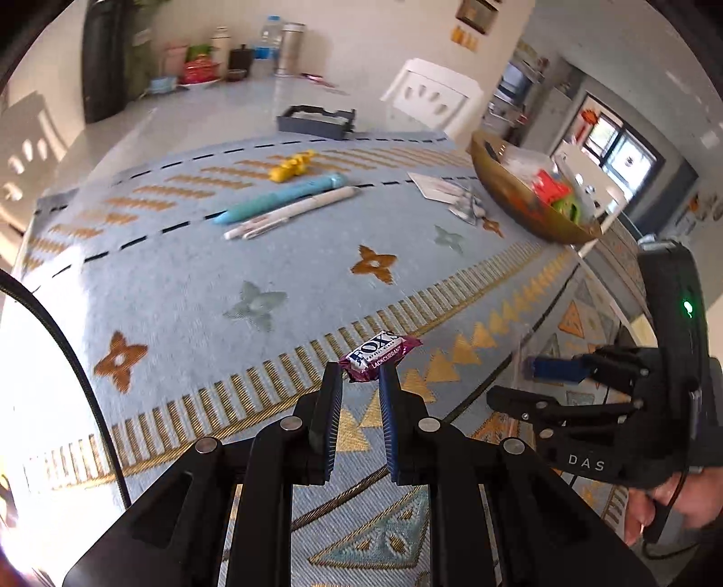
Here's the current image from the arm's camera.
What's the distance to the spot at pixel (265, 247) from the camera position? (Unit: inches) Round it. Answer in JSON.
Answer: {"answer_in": 8}
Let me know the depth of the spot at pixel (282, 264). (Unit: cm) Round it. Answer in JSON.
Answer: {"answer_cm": 20}
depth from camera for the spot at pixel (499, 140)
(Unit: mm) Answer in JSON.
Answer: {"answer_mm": 408}
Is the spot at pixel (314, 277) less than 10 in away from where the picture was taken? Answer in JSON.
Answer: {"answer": true}
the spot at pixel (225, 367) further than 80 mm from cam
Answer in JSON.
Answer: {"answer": true}
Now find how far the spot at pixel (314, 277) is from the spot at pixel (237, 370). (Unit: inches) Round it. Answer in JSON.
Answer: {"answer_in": 3}
